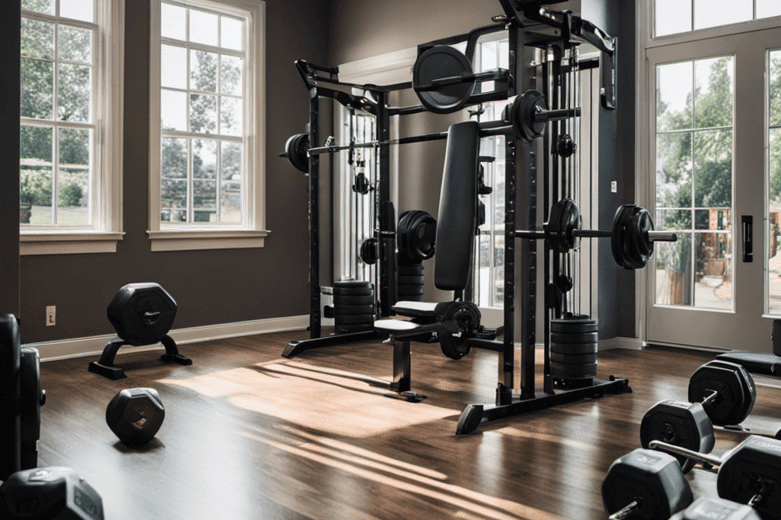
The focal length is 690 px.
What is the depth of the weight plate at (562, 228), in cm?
338.1
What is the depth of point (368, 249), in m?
5.266
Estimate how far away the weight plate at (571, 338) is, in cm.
374.0
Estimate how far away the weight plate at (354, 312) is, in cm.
529.7
